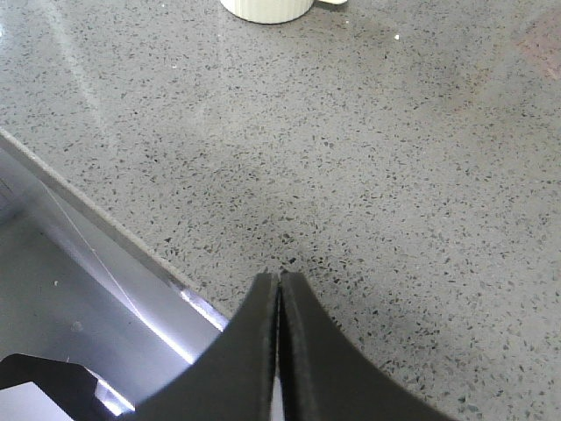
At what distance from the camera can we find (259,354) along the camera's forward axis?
0.245 feet

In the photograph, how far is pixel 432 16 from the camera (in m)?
0.33

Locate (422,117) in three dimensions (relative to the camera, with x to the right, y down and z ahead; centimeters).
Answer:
(9.4, -5.4, 28.0)

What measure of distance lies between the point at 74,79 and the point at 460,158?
9.74 inches

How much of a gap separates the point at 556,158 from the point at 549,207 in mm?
40

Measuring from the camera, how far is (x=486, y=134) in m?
0.28

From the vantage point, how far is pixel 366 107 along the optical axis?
0.923 ft

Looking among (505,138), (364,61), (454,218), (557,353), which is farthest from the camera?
(364,61)

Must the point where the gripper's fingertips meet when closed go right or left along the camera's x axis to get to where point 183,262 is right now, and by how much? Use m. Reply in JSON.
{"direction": "left", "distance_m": 0.051}

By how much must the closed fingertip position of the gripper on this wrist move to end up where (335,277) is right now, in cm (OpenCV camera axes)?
(2.6, 0.7, 10.2)

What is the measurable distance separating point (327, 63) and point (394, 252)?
0.473 feet

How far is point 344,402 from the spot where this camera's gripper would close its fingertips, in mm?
59

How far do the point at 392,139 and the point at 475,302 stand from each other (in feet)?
0.35

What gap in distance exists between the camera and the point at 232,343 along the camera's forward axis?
3.12 inches

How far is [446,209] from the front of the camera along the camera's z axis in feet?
0.80

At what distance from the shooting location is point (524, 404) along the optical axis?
0.19 m

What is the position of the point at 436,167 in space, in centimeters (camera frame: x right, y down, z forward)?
(9.5, -2.0, 25.9)

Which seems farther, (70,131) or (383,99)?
(383,99)

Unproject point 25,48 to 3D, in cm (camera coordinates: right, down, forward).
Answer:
(-16.8, -10.1, 29.1)

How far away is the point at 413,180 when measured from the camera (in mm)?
253

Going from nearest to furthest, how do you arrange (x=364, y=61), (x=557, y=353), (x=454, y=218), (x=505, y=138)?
(x=557, y=353)
(x=454, y=218)
(x=505, y=138)
(x=364, y=61)

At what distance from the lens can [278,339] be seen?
9.3cm

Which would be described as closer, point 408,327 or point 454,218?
point 408,327

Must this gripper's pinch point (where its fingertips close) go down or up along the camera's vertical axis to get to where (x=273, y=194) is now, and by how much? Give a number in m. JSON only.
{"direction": "up", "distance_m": 0.035}

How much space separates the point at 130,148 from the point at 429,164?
178mm

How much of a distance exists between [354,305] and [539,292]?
0.314 feet

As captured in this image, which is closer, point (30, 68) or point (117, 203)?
point (117, 203)
